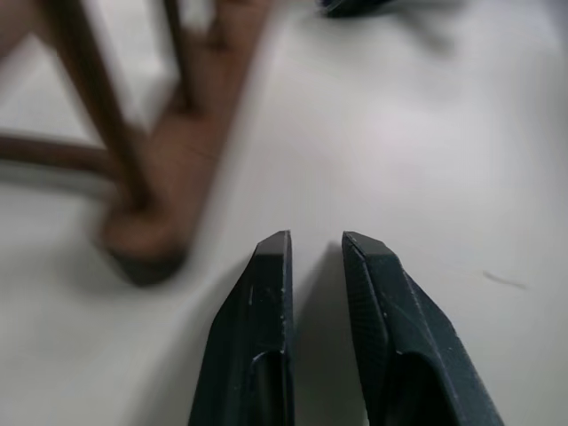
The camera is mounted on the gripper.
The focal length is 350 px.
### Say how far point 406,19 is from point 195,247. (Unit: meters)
Approximately 0.176 meters.

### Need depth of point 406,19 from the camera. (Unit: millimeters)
That's 194 millimeters.

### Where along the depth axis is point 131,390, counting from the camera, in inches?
It's 3.3 inches away.

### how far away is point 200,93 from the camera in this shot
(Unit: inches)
Roughly 4.5 inches.

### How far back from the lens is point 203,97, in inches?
4.5 inches from the camera.

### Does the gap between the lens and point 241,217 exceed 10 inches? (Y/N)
N

